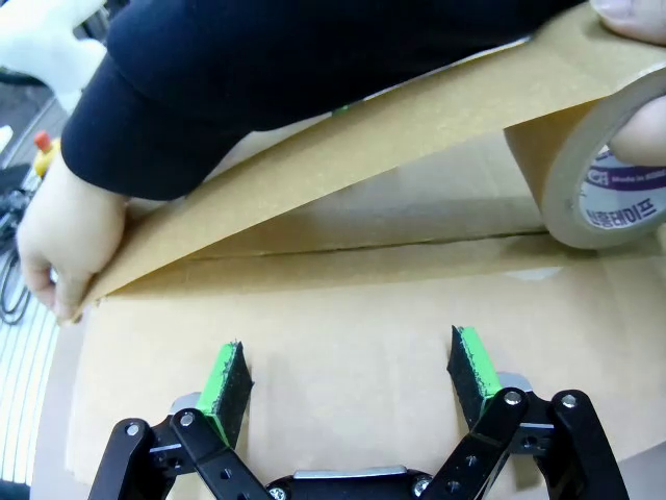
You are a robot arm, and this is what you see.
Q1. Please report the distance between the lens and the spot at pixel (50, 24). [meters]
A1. The depth is 0.337 meters.

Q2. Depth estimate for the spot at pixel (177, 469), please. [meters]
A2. Roughly 0.088 meters from the viewpoint.

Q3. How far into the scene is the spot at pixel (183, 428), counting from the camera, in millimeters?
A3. The depth is 90 millimeters.

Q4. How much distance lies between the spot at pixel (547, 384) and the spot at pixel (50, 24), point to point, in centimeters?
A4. That's roughly 63.7 centimeters.

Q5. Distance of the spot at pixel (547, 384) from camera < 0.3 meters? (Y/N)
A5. Y

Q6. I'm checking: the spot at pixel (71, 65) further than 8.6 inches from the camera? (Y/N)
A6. Y

